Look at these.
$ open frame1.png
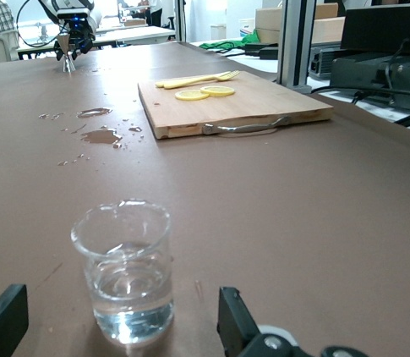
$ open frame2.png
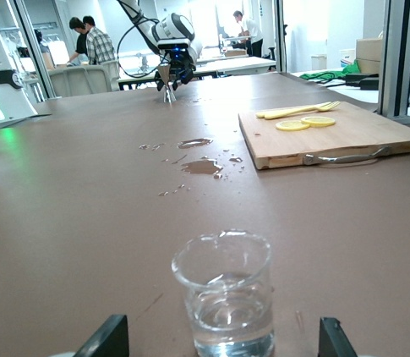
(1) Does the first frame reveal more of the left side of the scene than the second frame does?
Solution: no
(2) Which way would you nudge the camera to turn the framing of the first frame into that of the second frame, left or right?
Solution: left
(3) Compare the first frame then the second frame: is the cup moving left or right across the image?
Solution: right
